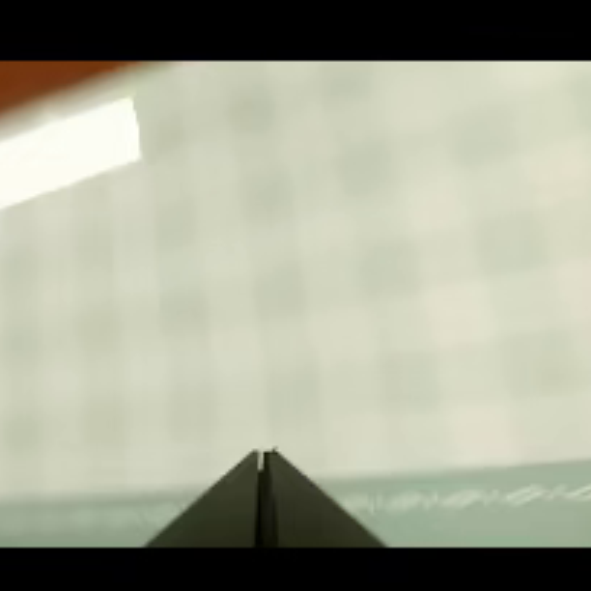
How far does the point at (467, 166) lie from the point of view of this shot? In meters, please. Estimated at 0.458 m.
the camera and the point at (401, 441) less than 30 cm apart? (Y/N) N.
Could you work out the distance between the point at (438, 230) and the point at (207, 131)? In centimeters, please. Estimated: 21.5 cm.
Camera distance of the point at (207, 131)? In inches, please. Its depth is about 21.8 in.
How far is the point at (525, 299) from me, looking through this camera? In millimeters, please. Its depth is about 428 mm.
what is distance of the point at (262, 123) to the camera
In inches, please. About 21.0 in.
